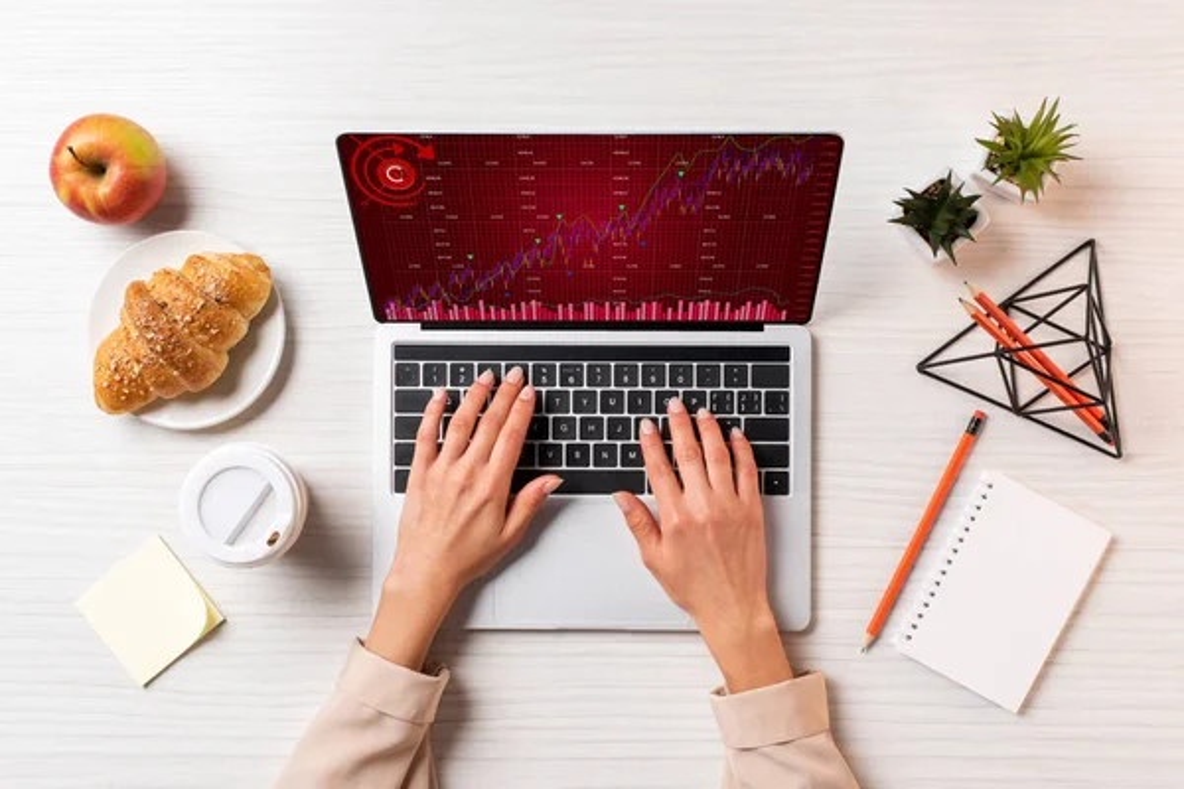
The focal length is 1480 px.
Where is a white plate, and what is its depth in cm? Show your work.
Position in the image: (243, 354)
Opposite edges: (129, 249), (249, 405)
Size in the image = sqrt((249 - 129)^2 + (405 - 249)^2) = 197 px
Actual size: about 13.7 cm
Distance from the camera = focal length * actual size / size in the image = 1480 * 13.7 / 197 = 102.9 cm
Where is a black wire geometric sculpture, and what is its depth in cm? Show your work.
Position in the image: (1050, 344)
Opposite edges: (922, 359), (1110, 359)
Size in the image = 1110 - 922 = 188 px
Actual size: about 13.0 cm
Distance from the camera = focal length * actual size / size in the image = 1480 * 13.0 / 188 = 102.3 cm
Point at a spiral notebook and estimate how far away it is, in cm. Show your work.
Position in the image: (1003, 590)
Opposite edges: (956, 681), (1050, 502)
Size in the image = sqrt((1050 - 956)^2 + (681 - 502)^2) = 202 px
Actual size: about 13.9 cm
Distance from the camera = focal length * actual size / size in the image = 1480 * 13.9 / 202 = 101.8 cm
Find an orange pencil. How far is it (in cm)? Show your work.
Position in the image: (924, 529)
Opposite edges: (863, 649), (981, 413)
Size in the image = sqrt((981 - 863)^2 + (649 - 413)^2) = 264 px
Actual size: about 18.3 cm
Distance from the camera = focal length * actual size / size in the image = 1480 * 18.3 / 264 = 102.6 cm
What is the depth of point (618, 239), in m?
0.988
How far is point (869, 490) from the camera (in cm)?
102.6
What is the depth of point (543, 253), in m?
0.994
